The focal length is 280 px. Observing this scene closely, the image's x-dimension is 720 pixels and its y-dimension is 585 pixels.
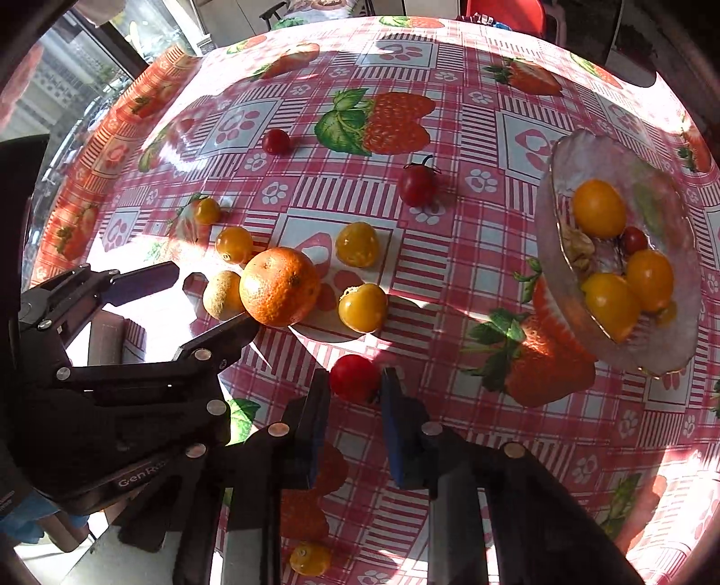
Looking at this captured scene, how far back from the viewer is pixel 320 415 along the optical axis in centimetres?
9.2

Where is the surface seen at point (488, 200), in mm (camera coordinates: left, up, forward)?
(-77, 61, 137)

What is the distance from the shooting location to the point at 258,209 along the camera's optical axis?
0.549ft

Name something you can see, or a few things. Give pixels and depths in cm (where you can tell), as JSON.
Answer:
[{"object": "glass bowl", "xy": [558, 179]}, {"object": "red cherry tomato", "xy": [354, 377], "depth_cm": 11.7}]

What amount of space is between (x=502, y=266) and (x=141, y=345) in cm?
25.0

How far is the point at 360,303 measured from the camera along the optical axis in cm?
11.9

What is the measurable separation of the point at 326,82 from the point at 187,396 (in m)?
0.262

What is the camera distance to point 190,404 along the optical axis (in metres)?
0.080

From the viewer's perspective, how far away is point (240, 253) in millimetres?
147

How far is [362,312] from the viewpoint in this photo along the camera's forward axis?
0.393 feet

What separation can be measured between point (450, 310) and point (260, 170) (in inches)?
6.31

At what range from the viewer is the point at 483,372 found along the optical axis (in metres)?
0.120

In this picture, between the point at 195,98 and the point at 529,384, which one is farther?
the point at 195,98

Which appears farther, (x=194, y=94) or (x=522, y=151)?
(x=194, y=94)

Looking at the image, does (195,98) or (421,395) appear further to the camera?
(195,98)

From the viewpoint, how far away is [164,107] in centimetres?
26.4

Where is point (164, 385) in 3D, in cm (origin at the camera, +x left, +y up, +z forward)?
(6.9, -2.9, 8.2)

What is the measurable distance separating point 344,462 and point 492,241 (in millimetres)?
138
